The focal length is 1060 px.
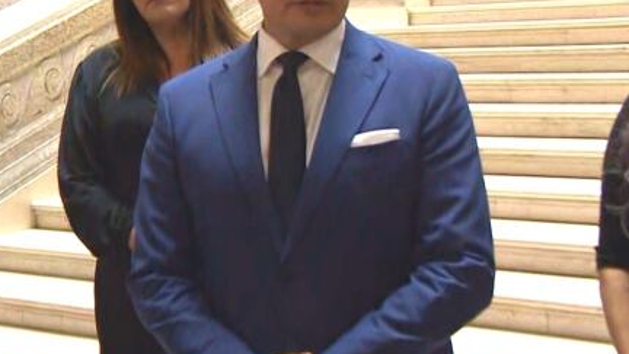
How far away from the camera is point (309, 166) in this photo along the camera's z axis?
80.6 inches

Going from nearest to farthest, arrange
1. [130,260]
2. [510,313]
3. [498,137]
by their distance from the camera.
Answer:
[130,260], [510,313], [498,137]

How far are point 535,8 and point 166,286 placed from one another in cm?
566

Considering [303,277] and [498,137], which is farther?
[498,137]

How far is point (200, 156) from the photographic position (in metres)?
2.12

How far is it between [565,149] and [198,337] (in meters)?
3.65

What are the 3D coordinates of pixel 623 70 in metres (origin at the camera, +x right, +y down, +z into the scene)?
(1.81, -0.62, 6.18)

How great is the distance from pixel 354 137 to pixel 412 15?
6.27 meters

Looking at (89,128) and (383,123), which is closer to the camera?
(383,123)

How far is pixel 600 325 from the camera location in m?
4.18

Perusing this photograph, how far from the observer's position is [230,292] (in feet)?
6.88

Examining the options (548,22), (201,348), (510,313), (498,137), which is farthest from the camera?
(548,22)

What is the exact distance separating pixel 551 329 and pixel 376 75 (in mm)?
2470

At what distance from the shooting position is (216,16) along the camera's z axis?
2965 mm

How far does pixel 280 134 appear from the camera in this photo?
212 centimetres

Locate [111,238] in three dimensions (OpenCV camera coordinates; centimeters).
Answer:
(-54, 16, 281)

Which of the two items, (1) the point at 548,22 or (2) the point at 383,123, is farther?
(1) the point at 548,22

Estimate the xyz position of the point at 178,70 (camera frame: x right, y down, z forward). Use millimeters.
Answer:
(-381, -297, 2956)

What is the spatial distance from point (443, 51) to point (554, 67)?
81 centimetres

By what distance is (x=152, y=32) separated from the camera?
2.97 meters

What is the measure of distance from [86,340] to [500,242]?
1.94m

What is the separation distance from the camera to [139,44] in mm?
2960

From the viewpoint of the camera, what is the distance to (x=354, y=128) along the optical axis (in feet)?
6.76
